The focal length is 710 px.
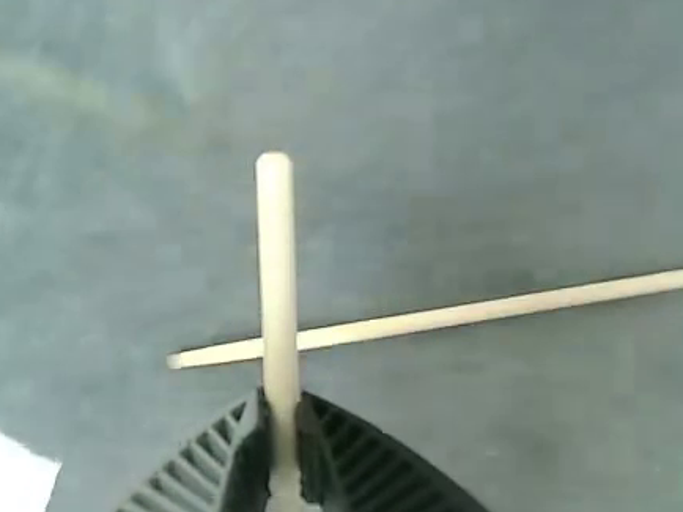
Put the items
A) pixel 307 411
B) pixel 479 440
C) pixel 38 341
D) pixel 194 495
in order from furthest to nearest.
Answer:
pixel 479 440 > pixel 38 341 > pixel 307 411 > pixel 194 495

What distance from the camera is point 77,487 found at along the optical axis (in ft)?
0.668

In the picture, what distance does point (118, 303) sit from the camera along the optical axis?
204 mm

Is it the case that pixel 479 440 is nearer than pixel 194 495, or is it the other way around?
pixel 194 495

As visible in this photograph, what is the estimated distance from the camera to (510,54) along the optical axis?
0.216m

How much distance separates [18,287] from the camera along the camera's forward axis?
0.199m

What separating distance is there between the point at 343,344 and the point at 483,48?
0.319ft

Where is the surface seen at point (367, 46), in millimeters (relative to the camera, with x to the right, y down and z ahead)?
(7, -61, 210)

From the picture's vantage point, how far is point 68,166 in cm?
20.0

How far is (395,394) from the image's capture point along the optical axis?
217 millimetres

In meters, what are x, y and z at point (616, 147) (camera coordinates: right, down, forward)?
(0.084, -0.033, 0.222)

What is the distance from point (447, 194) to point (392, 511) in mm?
135

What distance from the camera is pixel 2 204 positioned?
198mm

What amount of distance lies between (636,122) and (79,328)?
0.584ft

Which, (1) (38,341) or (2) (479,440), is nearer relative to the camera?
(1) (38,341)

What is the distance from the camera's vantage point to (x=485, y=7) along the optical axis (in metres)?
0.214

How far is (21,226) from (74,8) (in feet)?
0.202

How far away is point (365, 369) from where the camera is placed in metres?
0.215

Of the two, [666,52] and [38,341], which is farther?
[666,52]

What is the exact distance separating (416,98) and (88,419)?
0.134 meters

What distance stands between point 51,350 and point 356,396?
0.090 m

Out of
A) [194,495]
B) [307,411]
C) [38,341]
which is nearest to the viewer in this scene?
[194,495]

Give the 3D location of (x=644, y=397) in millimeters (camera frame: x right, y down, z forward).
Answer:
(97, 46, 229)
